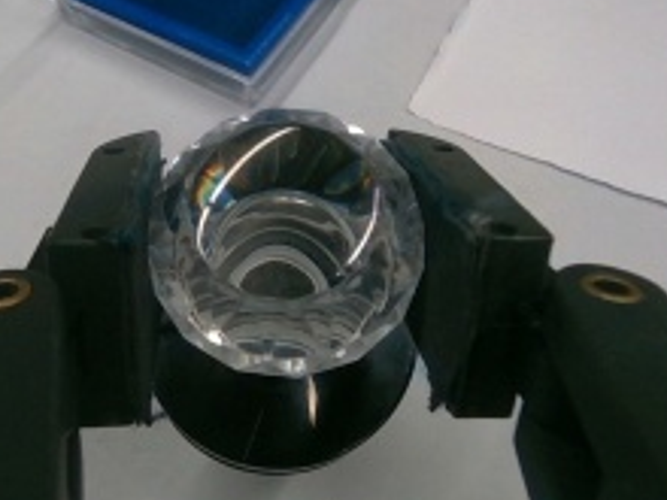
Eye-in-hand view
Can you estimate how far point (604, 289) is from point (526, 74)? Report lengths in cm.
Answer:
16.6 cm
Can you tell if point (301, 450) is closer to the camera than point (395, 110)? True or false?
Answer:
True
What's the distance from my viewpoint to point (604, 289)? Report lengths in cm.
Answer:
8.3 cm
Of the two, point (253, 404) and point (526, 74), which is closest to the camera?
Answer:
Point (253, 404)
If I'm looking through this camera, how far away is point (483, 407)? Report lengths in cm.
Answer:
9.2 cm
